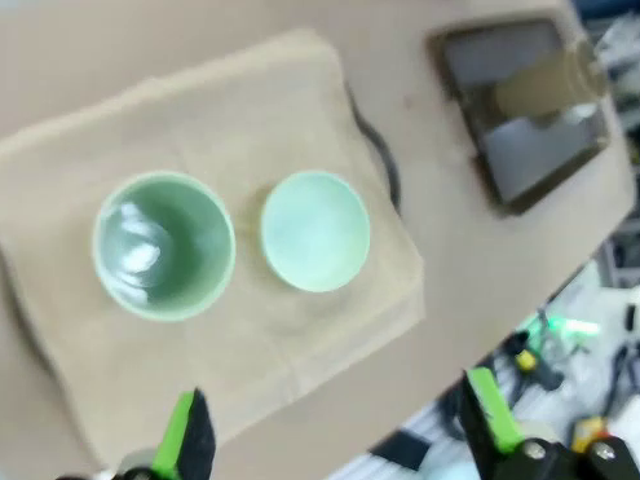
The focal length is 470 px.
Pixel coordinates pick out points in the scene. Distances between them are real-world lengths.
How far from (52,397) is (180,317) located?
21.4 cm

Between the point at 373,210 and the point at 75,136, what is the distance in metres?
0.319

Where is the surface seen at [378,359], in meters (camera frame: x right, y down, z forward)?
(0.068, 0.139, 0.534)

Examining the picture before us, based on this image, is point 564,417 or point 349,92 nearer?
point 349,92

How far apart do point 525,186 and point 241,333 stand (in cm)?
48.3

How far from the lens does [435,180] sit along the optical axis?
0.589 metres

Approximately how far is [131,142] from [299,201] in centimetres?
17.1

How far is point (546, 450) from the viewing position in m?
0.091

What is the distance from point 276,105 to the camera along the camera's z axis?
0.479 meters

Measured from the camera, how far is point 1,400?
34.7 cm

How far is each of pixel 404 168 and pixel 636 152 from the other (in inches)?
91.95

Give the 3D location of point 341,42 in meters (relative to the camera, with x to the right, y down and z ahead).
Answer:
(0.028, -0.239, 0.534)

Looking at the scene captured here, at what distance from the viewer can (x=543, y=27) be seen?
0.747 m

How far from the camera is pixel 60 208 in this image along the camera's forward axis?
37.7 centimetres

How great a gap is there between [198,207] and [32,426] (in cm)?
27.9

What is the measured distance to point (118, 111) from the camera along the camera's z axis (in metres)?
0.390

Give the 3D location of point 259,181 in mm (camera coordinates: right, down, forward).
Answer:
(-61, -59, 469)

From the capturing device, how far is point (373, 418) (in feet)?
1.732

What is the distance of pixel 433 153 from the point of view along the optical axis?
590 millimetres

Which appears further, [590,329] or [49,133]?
[590,329]

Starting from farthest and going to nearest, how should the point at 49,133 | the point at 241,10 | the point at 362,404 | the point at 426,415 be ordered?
1. the point at 426,415
2. the point at 362,404
3. the point at 241,10
4. the point at 49,133

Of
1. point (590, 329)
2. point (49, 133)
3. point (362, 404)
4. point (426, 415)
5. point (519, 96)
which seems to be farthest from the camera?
point (590, 329)

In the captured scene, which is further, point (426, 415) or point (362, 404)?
point (426, 415)
